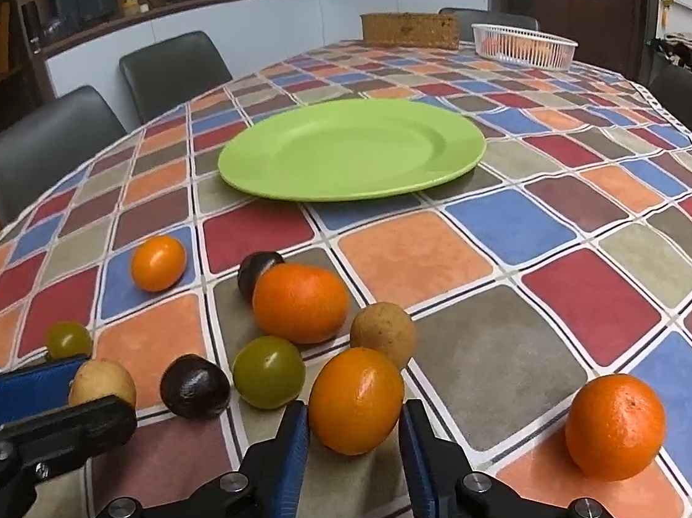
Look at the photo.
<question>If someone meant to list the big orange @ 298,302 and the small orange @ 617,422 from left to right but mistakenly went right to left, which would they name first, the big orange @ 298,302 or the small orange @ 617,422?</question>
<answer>the small orange</answer>
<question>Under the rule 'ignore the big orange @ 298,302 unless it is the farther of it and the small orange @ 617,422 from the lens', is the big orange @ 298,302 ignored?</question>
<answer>no</answer>
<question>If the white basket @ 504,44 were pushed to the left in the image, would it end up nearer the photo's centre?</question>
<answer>yes</answer>
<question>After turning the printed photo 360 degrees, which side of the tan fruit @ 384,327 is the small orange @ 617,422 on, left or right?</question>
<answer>right</answer>
